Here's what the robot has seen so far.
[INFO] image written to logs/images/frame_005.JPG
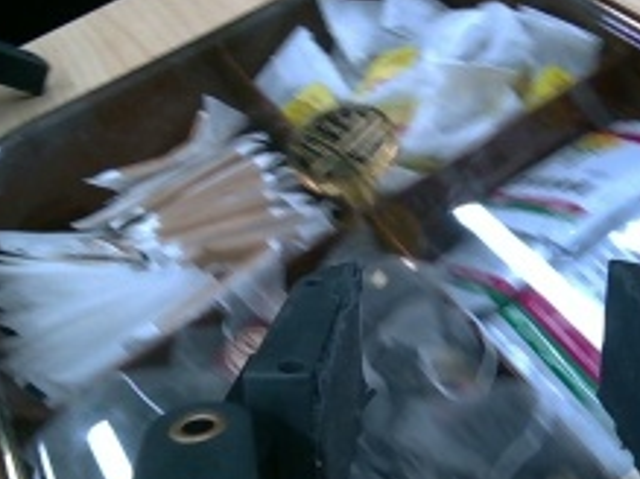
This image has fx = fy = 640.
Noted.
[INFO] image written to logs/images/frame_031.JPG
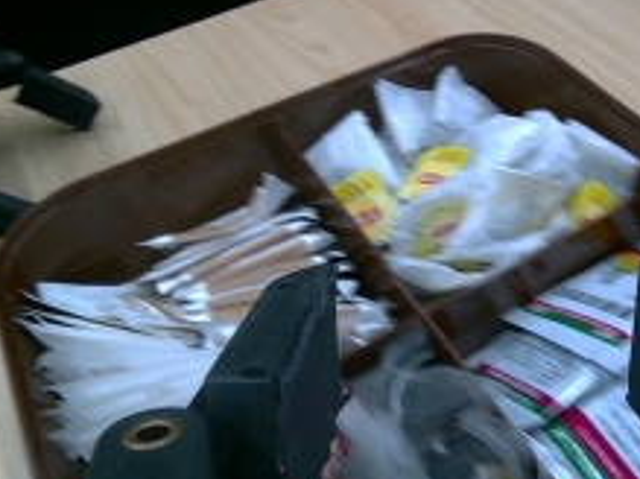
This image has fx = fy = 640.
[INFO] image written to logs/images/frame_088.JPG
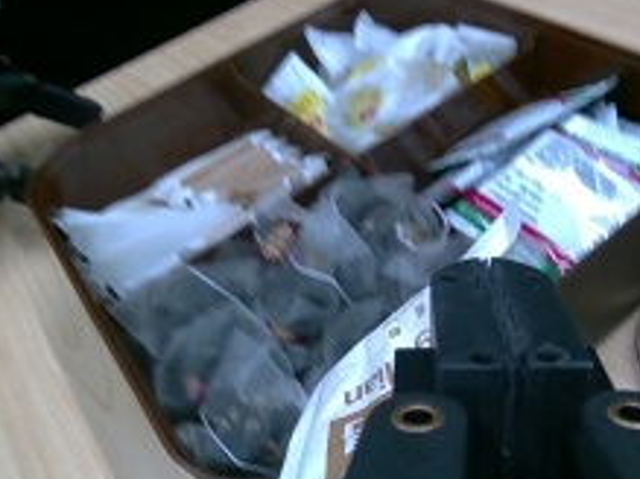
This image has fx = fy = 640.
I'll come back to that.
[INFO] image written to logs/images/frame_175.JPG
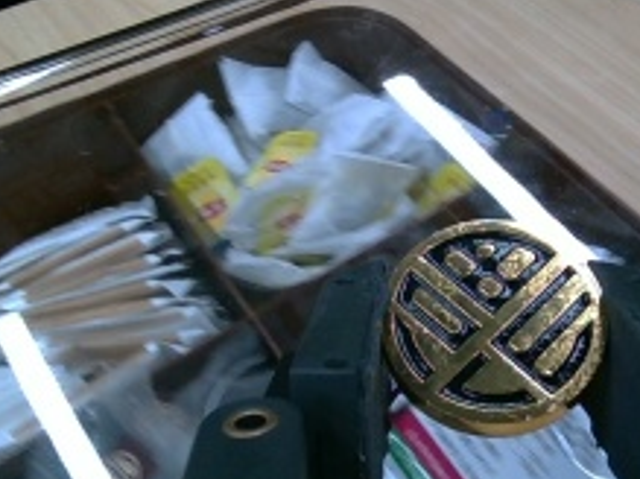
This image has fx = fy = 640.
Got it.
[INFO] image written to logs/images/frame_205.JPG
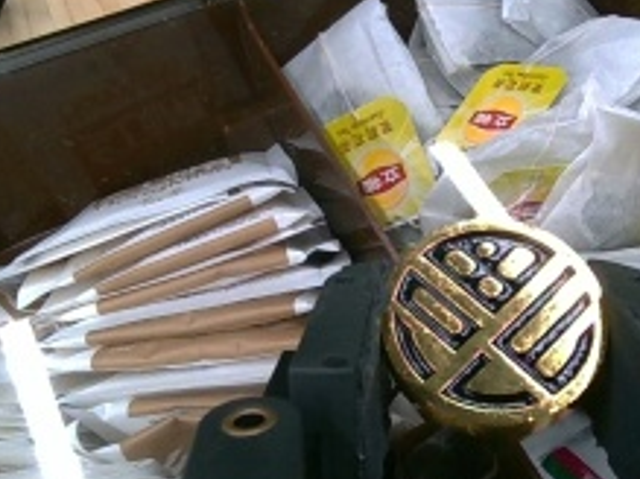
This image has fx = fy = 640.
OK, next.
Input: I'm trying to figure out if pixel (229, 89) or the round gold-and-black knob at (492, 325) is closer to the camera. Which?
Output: round gold-and-black knob at (492, 325)
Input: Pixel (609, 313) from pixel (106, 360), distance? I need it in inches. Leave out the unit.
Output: 3.9
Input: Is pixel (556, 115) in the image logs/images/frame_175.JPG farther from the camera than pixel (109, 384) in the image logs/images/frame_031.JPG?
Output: yes
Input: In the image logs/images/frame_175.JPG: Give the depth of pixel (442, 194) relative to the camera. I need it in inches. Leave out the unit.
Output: 9.9
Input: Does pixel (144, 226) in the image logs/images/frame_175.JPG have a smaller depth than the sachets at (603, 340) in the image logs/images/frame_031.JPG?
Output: no
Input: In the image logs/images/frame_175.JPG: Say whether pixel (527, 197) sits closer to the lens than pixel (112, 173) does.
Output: yes
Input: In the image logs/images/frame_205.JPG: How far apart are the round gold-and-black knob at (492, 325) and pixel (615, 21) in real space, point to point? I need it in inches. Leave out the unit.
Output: 4.7
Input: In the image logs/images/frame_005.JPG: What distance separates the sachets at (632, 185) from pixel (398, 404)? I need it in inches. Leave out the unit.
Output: 4.0
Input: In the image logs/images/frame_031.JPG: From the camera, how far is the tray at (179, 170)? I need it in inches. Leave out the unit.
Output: 11.4
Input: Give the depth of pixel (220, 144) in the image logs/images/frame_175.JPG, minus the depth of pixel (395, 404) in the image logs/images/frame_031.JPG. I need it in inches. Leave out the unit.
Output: 3.4
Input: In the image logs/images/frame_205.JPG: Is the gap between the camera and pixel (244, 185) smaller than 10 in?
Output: yes
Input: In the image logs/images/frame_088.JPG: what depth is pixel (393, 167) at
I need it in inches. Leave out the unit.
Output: 12.2
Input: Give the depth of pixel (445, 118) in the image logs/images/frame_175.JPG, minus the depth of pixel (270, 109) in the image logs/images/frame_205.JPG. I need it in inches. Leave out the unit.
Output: 3.2
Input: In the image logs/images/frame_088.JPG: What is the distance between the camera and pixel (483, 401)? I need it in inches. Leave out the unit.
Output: 3.0
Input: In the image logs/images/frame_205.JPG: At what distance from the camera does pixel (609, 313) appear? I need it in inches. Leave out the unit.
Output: 3.2
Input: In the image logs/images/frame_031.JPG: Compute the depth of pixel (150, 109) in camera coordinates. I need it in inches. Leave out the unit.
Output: 16.3
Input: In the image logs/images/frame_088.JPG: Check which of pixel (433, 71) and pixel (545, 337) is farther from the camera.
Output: pixel (433, 71)
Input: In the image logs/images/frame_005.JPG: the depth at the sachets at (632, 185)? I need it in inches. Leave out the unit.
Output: 7.4
